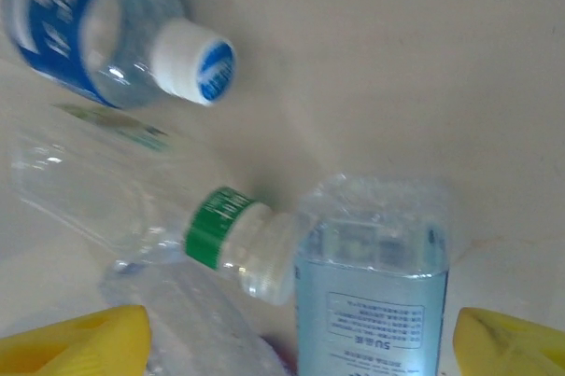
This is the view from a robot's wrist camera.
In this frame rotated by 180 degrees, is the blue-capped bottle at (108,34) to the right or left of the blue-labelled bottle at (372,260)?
right
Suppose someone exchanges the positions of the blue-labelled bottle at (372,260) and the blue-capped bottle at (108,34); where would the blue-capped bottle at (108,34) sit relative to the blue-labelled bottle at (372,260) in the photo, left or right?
right
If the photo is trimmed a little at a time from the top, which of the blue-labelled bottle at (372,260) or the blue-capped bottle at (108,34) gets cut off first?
the blue-capped bottle
